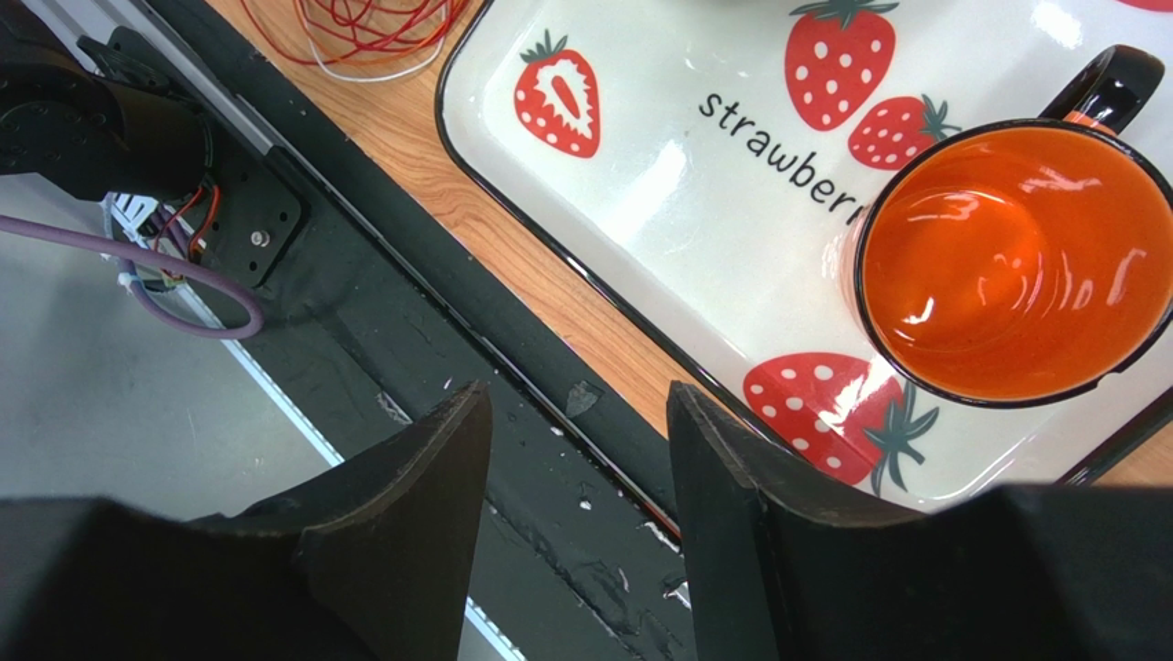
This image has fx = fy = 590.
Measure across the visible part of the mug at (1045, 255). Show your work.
Physical size ≈ 8.4 cm
Opposite edges: (975, 128), (1109, 372)
Apparent size = √((1109 - 975)² + (372 - 128)²) = 278 px
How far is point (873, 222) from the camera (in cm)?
19.4
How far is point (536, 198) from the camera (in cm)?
31.7
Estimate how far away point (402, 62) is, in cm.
34.4
